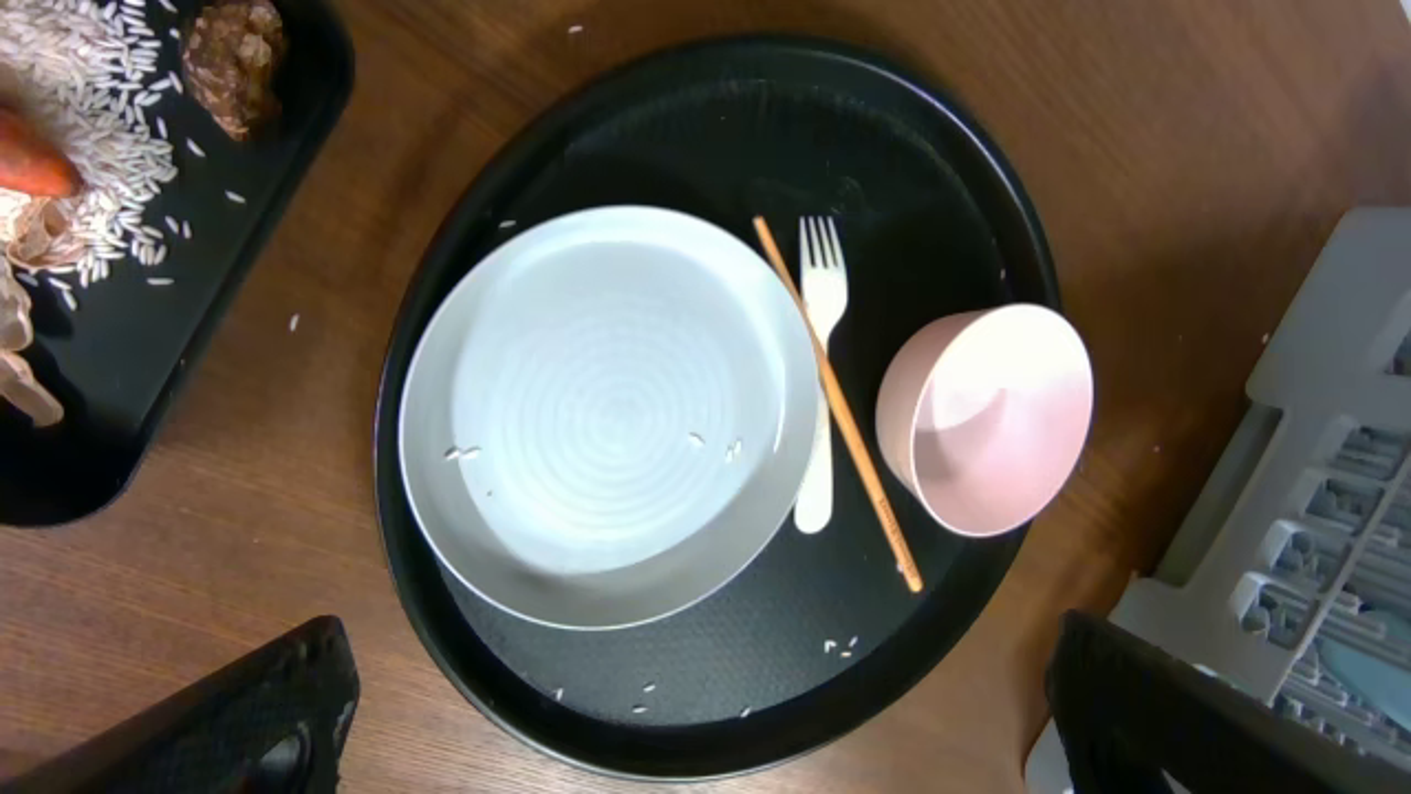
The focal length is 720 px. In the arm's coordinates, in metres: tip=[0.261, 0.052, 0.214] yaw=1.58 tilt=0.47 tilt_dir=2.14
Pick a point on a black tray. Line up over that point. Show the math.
Black tray: at (737, 129)
Where the gripper would land: (493, 371)
Gap right in the image: about 0.109 m
Gap up in the image: about 0.103 m
Image right, in the arm's axes = (cos(yaw), sin(yaw)) = (cos(1.58), sin(1.58)) = (-0.009, 1.000)
Image up, in the arm's axes = (-sin(yaw), cos(yaw)) = (-1.000, -0.009)
Move = gap right * image right + gap up * image up = 0.109 * (-0.009, 1.000) + 0.103 * (-1.000, -0.009) = (-0.104, 0.108) m
Target = tip + move = (0.261, 0.052) + (-0.104, 0.108) = (0.157, 0.160) m
Length of the move = sqrt((-0.104)^2 + 0.108^2) = 0.150 m
Lined up before the move (within 0.02 m)? 0.150 >= 0.02, so no
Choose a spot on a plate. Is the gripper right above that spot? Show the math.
Plate: at (609, 406)
Where the gripper would land: (493, 371)
Gap right in the image: about 0.050 m
Gap up in the image: about -0.019 m
Image right, in the arm's axes = (cos(yaw), sin(yaw)) = (cos(1.58), sin(1.58)) = (-0.009, 1.000)
Image up, in the arm's axes = (-sin(yaw), cos(yaw)) = (-1.000, -0.009)
Move = gap right * image right + gap up * image up = 0.050 * (-0.009, 1.000) + (-0.019) * (-1.000, -0.009) = (0.019, 0.050) m
Target = tip + move = (0.261, 0.052) + (0.019, 0.050) = (0.280, 0.102) m
Length of the move = sqrt(0.019^2 + 0.050^2) = 0.053 m
Lined up (within 0.02 m)? 0.053 >= 0.02, so no
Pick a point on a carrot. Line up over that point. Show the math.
Carrot: at (36, 168)
Where the gripper would land: (493, 371)
Gap right in the image: about -0.135 m
Gap up in the image: about 0.073 m
Image right, in the arm's axes = (cos(yaw), sin(yaw)) = (cos(1.58), sin(1.58)) = (-0.009, 1.000)
Image up, in the arm's axes = (-sin(yaw), cos(yaw)) = (-1.000, -0.009)
Move = gap right * image right + gap up * image up = -0.135 * (-0.009, 1.000) + 0.073 * (-1.000, -0.009) = (-0.072, -0.136) m
Target = tip + move = (0.261, 0.052) + (-0.072, -0.136) = (0.189, -0.084) m
Length of the move = sqrt((-0.072)^2 + (-0.136)^2) = 0.154 m
Lined up before the move (within 0.02 m)? 0.154 >= 0.02, so no
